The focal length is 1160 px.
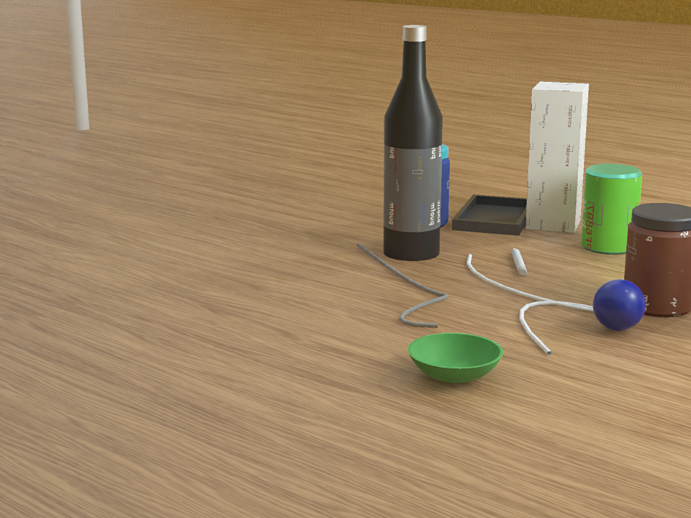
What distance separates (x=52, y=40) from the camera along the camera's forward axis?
3.848 meters

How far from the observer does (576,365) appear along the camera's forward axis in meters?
1.184

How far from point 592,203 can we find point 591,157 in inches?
23.65

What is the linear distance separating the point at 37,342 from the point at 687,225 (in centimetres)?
72.6

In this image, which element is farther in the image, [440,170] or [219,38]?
[219,38]

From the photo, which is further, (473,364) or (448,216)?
(448,216)

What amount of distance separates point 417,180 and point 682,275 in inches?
14.34

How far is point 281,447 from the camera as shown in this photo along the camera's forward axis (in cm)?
101.0

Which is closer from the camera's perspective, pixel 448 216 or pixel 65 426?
pixel 65 426

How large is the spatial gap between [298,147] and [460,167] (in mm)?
344

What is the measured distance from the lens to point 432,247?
5.013 feet

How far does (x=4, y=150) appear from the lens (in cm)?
219.5

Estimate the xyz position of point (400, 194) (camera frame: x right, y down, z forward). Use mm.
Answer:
(71, -84, 1500)

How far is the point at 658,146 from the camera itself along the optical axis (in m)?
2.212

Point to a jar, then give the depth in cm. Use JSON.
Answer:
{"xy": [661, 257], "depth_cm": 129.3}

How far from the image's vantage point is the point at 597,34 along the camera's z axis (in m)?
3.987

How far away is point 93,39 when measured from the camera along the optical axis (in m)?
3.883

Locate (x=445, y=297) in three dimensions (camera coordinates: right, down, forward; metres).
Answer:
(0.120, 0.046, 1.376)
